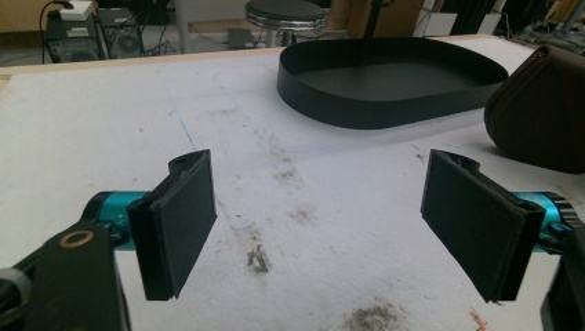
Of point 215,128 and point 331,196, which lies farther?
point 215,128

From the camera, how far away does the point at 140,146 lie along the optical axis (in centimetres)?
22.6

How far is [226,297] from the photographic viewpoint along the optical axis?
14.6 cm

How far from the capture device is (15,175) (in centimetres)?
19.2

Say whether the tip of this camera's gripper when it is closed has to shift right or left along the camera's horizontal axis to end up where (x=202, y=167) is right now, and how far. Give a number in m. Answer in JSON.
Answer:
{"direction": "left", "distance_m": 0.038}

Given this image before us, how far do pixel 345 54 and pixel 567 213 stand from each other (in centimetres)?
35.4

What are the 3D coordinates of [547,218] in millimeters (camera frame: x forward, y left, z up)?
(75, -64, -13)

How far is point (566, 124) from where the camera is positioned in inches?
9.20

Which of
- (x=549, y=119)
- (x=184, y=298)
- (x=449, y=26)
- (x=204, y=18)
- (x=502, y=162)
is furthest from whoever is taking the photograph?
(x=449, y=26)

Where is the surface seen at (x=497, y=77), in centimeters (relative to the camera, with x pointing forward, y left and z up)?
(37.3, -25.7, 11.0)

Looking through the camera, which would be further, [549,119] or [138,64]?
[138,64]

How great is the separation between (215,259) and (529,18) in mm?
4378

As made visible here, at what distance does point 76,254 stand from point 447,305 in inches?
6.53

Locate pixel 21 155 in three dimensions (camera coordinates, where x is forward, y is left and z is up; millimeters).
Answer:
(207, 189, 7)

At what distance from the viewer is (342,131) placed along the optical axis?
0.897ft

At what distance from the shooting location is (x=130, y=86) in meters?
0.298

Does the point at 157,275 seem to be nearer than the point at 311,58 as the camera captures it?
Yes

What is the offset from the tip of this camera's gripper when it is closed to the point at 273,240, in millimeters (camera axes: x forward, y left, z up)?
(61, 21, -36)

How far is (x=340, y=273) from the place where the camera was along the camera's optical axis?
6.39 inches

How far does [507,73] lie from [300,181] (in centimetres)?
31.7

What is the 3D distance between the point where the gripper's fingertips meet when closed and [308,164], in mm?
118

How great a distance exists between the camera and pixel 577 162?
25.0 cm

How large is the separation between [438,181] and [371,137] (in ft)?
0.588

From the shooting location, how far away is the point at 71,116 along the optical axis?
0.248 metres

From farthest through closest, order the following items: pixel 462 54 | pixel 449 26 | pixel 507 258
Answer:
pixel 449 26 > pixel 462 54 > pixel 507 258

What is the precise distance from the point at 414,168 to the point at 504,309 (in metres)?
0.113

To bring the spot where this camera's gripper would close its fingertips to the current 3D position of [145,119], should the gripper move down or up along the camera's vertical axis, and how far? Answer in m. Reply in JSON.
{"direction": "up", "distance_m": 0.047}
